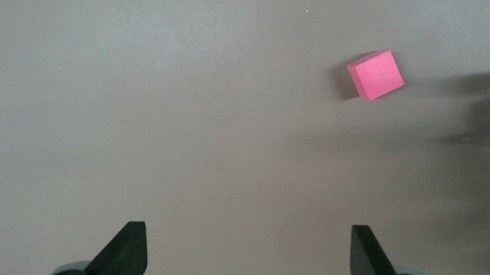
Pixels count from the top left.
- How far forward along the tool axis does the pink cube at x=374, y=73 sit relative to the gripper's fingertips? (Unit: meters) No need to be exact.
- 0.38 meters
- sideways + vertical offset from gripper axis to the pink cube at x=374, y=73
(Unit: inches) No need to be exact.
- right: 7 inches, then up: 4 inches
